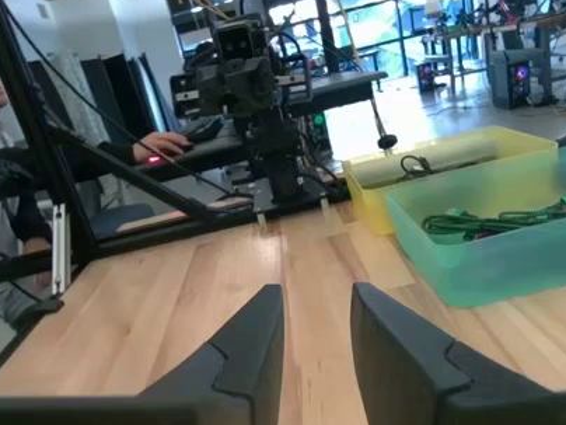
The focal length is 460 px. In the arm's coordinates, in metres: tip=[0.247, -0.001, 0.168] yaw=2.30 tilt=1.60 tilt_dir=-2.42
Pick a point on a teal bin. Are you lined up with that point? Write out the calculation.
Teal bin: pixel (561, 229)
Where the gripper would land if it went straight down: below the picture
Error right in the picture ≈ 0.201 m
Error up in the picture ≈ 0.249 m
Picture right, in the arm's axes = (cos(yaw), sin(yaw)) = (cos(2.30), sin(2.30)) = (-0.666, 0.746)
Picture up, in the arm's axes = (-sin(yaw), cos(yaw)) = (-0.746, -0.666)
Move = error right * picture right + error up * picture up = 0.201 * (-0.666, 0.746) + 0.249 * (-0.746, -0.666) = (-0.320, -0.016) m
Goal = tip + move = (0.247, -0.001) + (-0.320, -0.016) = (-0.073, -0.017) m
Length of the move = sqrt((-0.320)^2 + (-0.016)^2) = 0.320 m
Lined up (within 0.02 m)? 0.320 >= 0.02, so no
